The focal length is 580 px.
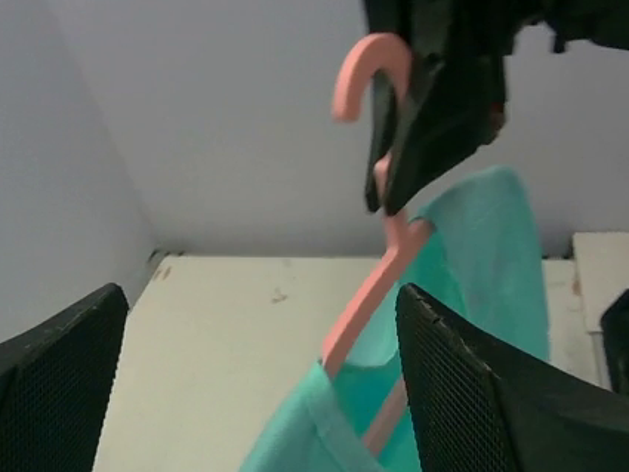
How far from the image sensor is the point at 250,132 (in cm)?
91.9

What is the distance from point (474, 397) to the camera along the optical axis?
0.09 meters

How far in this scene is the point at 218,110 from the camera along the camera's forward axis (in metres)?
0.91

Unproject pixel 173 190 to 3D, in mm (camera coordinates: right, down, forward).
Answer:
(-256, -84, 1038)

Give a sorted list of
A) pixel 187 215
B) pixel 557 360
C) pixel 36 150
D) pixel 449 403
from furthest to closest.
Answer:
pixel 187 215 > pixel 36 150 > pixel 557 360 > pixel 449 403

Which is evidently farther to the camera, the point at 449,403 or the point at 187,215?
the point at 187,215

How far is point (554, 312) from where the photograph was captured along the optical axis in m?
0.80

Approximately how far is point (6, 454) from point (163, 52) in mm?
861

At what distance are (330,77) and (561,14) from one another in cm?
49.0

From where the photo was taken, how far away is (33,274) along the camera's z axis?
2.675ft

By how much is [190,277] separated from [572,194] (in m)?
0.63

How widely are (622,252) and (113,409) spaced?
30.04 inches

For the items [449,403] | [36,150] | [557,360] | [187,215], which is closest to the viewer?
[449,403]

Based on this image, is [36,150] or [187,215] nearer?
[36,150]

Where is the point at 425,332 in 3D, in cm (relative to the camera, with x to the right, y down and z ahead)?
(2.3, 2.0, 12.3)

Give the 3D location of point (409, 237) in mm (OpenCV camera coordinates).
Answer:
(52, 1, 323)

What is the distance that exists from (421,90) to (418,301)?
7.60 inches

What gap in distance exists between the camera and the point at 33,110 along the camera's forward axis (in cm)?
81.7

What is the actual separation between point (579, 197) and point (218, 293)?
577 millimetres

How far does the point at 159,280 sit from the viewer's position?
1021 mm

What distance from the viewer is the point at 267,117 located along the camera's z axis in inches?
35.21

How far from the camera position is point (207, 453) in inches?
28.68

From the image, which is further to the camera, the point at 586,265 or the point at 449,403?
the point at 586,265
